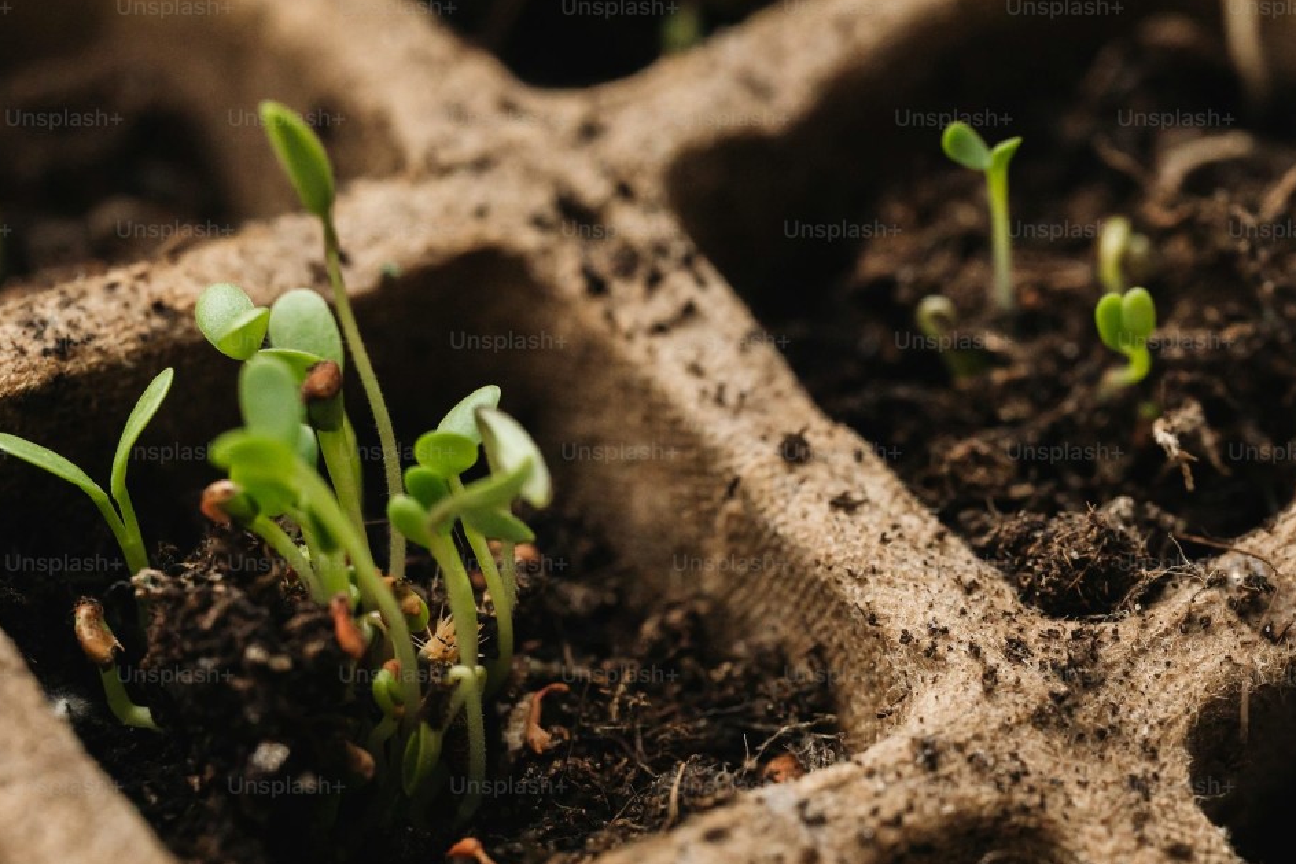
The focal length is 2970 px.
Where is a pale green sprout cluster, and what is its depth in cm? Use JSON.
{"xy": [412, 502], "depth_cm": 14.8}
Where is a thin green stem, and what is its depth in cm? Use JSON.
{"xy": [368, 388], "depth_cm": 16.0}
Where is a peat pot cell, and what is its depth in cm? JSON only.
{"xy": [308, 703], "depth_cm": 15.2}
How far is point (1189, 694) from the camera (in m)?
0.16
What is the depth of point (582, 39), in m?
0.22
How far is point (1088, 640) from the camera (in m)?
0.16
